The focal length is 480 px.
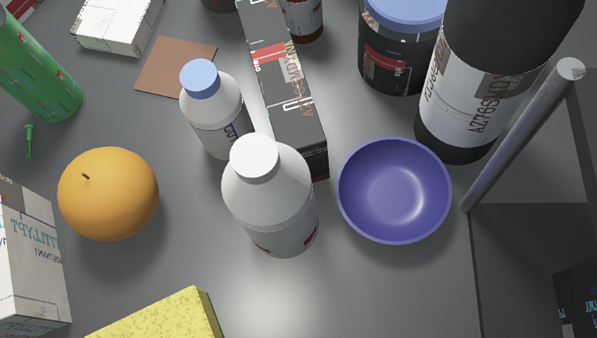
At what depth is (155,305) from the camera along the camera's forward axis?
0.381m

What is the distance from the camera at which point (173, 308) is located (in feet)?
1.245

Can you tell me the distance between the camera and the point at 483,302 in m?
0.388

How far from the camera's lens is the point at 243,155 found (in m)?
0.295

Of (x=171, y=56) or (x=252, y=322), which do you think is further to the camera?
(x=171, y=56)

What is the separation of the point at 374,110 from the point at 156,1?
0.892 ft

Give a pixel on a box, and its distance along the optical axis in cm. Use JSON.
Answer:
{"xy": [284, 84], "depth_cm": 39.9}

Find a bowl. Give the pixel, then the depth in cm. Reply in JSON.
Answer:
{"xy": [393, 190], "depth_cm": 43.8}

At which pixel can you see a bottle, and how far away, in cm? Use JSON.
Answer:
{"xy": [213, 107], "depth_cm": 39.1}

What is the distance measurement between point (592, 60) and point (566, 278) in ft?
0.774

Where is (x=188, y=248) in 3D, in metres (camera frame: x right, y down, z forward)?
(-0.101, 0.073, 0.439)

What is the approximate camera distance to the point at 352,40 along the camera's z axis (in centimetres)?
50.9

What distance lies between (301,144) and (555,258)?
23.0cm

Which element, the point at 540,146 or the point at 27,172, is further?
the point at 27,172

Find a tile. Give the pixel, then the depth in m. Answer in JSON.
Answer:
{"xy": [170, 65], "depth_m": 0.515}

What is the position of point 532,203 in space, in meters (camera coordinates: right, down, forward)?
(0.202, 0.030, 0.414)

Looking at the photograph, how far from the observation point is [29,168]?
1.594 ft

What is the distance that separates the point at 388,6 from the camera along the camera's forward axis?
383mm

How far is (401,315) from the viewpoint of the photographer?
40.0 centimetres

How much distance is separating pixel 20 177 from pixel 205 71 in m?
0.246

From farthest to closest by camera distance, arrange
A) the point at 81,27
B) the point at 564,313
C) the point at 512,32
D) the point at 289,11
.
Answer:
1. the point at 81,27
2. the point at 289,11
3. the point at 564,313
4. the point at 512,32
